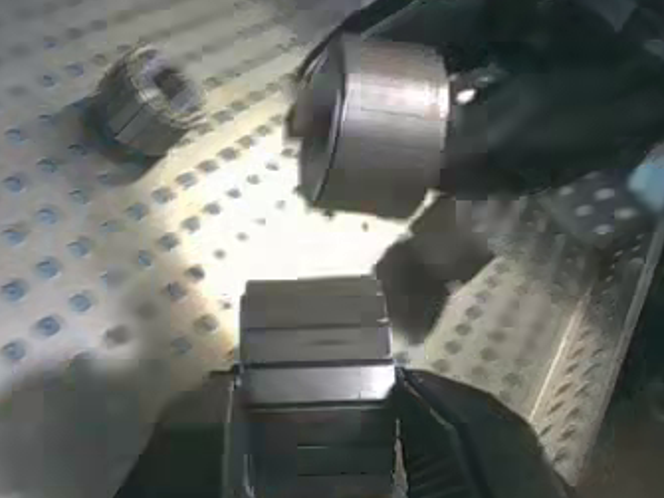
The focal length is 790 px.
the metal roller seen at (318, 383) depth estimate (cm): 10.4
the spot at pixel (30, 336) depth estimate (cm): 22.5
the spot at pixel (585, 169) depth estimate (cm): 20.8
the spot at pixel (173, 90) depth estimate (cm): 29.0
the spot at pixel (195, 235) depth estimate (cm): 29.0
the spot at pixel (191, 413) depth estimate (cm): 8.8
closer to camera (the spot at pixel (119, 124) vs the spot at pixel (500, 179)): spot at pixel (500, 179)
